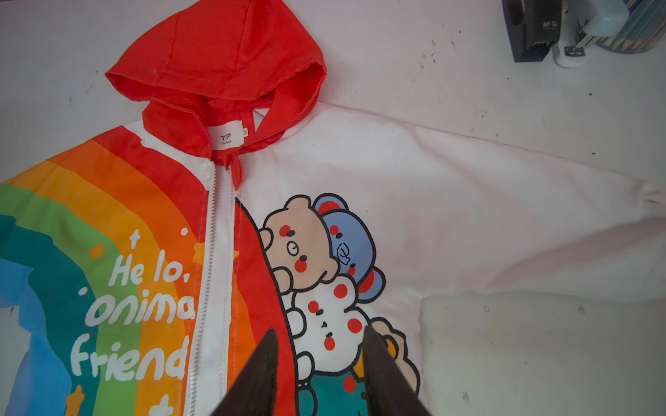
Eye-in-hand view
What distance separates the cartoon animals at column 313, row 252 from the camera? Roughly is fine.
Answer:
0.24 m
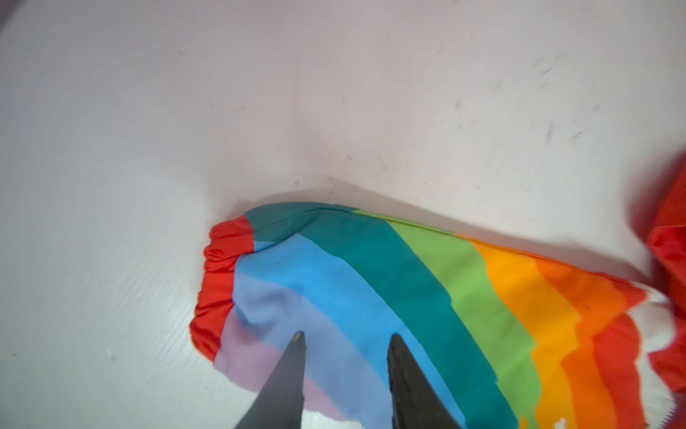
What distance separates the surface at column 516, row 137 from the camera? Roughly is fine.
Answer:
0.19 m
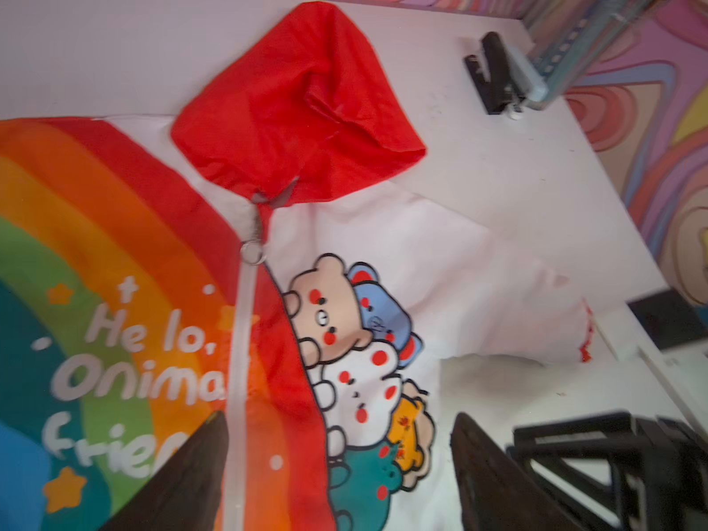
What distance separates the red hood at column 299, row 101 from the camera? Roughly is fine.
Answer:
0.31 m
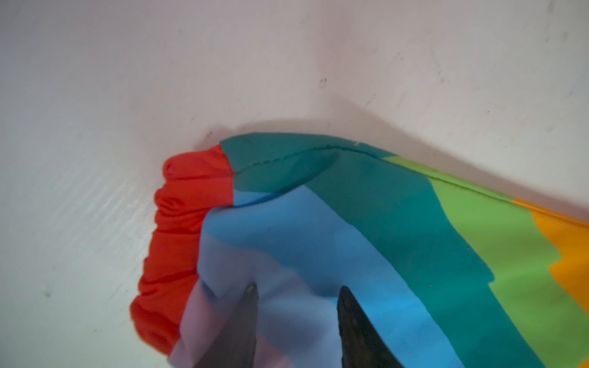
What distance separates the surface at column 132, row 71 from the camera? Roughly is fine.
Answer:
0.08 m
